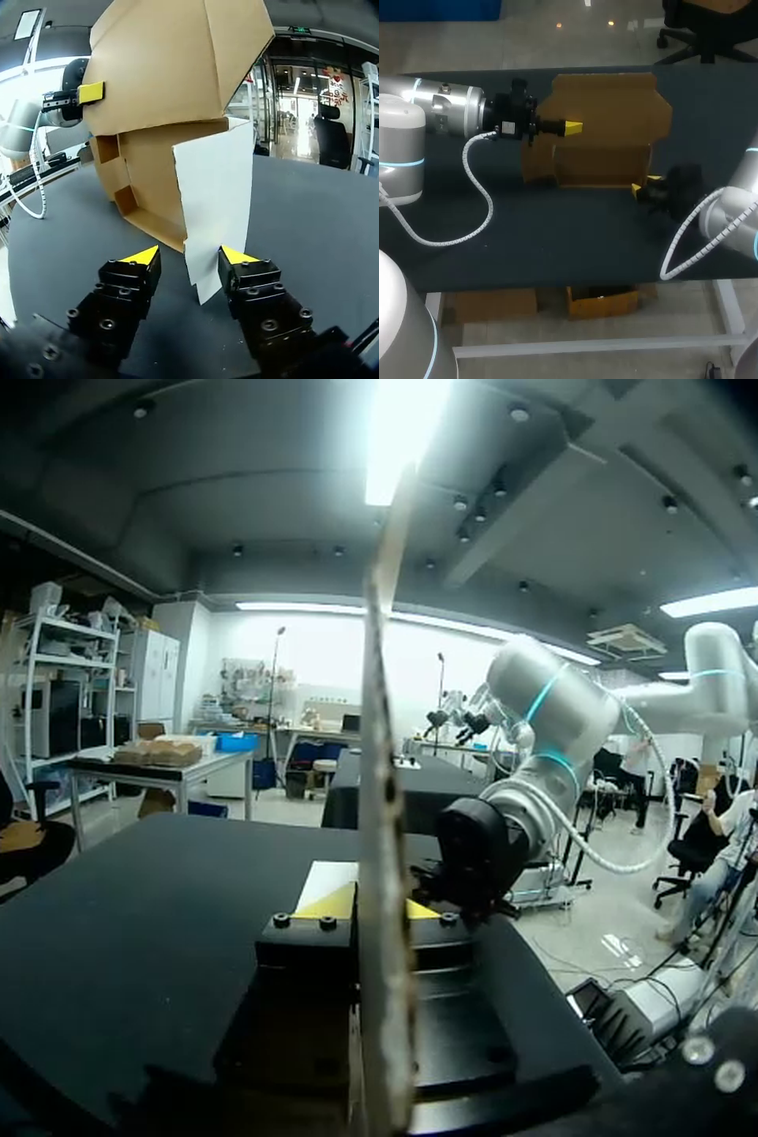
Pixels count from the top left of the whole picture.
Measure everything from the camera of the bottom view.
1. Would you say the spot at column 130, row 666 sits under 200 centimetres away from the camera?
no
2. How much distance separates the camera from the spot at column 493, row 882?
29.0 centimetres
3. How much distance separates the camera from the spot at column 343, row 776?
135.9 centimetres
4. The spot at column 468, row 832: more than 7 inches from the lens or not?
yes
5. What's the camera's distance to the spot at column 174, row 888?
38.2 centimetres
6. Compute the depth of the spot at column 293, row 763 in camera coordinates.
398.7 centimetres
